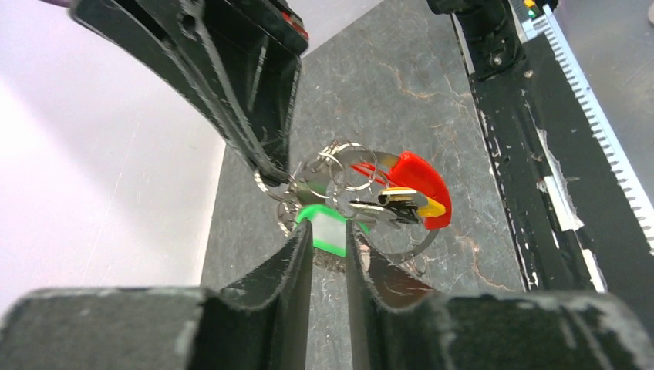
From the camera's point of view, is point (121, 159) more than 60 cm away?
yep
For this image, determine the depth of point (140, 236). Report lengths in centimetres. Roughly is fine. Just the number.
77
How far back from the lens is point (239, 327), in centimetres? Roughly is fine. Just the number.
4
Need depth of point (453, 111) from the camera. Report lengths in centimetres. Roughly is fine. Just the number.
52
